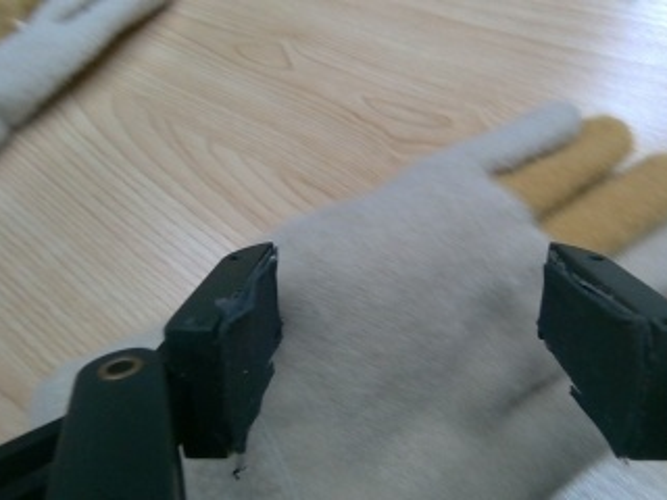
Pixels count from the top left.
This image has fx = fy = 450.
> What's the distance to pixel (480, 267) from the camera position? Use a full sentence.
Pixel (480, 267) is at a depth of 11.3 cm.
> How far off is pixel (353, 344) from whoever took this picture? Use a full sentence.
Pixel (353, 344) lies at roughly 10.2 cm from the camera.
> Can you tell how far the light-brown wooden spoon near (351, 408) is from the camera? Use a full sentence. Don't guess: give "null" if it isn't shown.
null
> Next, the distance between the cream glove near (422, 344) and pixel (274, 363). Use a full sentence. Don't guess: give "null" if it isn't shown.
The segment joining the cream glove near (422, 344) and pixel (274, 363) has a length of 3.4 cm.
